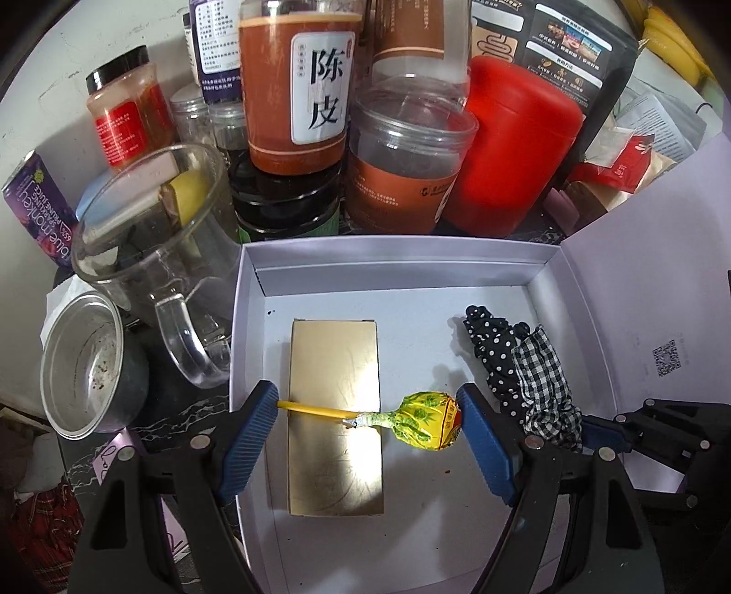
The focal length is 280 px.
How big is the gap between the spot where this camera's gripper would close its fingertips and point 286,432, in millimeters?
63

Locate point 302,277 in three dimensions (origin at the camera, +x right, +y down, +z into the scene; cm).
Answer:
(-3.9, -2.0, 17.2)

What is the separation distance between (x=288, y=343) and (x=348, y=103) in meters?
0.147

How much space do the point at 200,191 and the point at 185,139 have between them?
0.243ft

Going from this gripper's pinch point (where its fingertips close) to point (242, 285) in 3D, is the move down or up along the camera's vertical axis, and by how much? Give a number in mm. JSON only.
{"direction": "up", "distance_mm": 47}

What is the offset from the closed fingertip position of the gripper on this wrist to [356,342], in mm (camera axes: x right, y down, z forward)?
(-4, -18, 9)

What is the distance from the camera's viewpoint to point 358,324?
144 millimetres

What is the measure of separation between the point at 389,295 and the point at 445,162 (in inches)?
3.88

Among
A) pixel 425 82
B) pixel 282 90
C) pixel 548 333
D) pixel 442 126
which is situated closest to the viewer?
pixel 282 90

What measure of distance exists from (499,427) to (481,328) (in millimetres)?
100

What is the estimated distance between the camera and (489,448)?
7.6cm

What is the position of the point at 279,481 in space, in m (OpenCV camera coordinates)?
(-0.049, 0.100, 0.135)

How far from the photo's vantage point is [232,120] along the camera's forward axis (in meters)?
0.137

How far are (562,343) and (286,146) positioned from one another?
0.739 ft

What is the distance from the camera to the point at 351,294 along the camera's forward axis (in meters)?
0.194

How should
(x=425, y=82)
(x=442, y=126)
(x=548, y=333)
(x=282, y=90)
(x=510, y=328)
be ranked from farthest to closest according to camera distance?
(x=548, y=333) > (x=510, y=328) > (x=442, y=126) > (x=425, y=82) > (x=282, y=90)

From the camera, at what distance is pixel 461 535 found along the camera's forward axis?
5.02 inches

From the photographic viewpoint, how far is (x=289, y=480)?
106mm

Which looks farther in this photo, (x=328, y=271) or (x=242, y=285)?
(x=328, y=271)

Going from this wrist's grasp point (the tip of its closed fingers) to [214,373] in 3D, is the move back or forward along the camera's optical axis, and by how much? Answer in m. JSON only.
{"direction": "back", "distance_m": 0.031}

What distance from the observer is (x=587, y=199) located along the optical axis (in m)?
0.222

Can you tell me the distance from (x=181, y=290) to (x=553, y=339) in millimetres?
242

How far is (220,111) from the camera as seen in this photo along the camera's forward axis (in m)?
0.131

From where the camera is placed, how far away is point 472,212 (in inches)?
8.38

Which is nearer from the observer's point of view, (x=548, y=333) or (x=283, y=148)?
(x=283, y=148)

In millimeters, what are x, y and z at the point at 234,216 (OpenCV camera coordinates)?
(-66, -47, 127)

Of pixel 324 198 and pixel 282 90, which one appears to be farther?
pixel 324 198
